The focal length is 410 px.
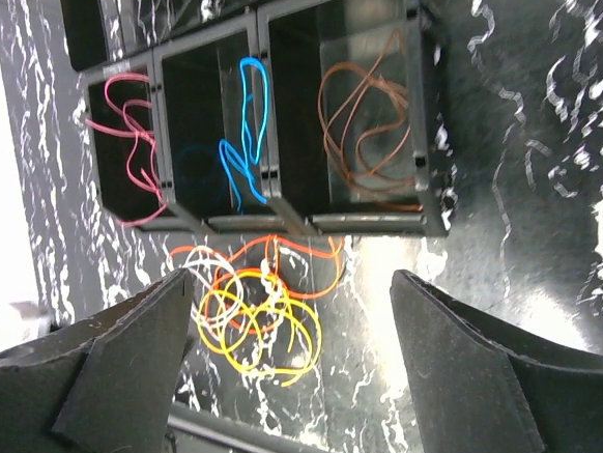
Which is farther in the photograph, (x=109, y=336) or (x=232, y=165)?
(x=232, y=165)

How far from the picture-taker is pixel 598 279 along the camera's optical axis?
276 millimetres

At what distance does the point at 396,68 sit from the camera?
0.322 meters

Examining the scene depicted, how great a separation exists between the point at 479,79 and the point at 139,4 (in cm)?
40.2

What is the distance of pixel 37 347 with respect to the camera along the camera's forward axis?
0.256ft

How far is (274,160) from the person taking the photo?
306mm

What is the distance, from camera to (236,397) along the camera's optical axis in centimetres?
48.1

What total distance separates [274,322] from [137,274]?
0.758ft

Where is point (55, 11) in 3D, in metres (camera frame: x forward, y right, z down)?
(0.571, -0.355, -0.309)

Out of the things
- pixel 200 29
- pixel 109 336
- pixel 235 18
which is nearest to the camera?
pixel 109 336

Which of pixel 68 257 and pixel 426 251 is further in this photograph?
pixel 68 257

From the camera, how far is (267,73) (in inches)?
11.76

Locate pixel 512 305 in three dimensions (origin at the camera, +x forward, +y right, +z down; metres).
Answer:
(0.307, 0.159, 0.060)

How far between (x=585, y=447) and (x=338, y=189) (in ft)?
1.039

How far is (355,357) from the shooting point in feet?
1.266

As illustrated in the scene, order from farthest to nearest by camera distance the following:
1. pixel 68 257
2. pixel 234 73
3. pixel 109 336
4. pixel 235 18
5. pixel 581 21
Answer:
1. pixel 68 257
2. pixel 234 73
3. pixel 235 18
4. pixel 581 21
5. pixel 109 336

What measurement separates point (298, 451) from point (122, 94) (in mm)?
443

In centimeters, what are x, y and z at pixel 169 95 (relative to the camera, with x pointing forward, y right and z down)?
(36.7, -12.1, -11.9)

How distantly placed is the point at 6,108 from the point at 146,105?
1.275ft

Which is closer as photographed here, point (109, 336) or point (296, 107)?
point (109, 336)

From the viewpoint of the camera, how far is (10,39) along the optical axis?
64.8cm

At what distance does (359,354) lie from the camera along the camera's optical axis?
1.260 ft

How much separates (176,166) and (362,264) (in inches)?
7.62
